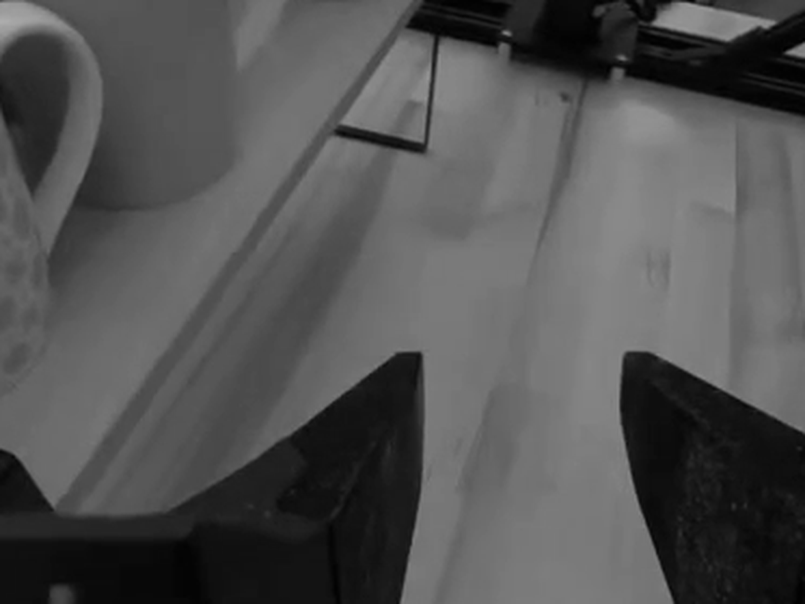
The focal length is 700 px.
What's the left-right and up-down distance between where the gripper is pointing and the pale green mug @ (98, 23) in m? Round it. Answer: Left by 0.12 m, up by 0.05 m
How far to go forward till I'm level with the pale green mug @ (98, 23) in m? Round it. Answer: 0.12 m
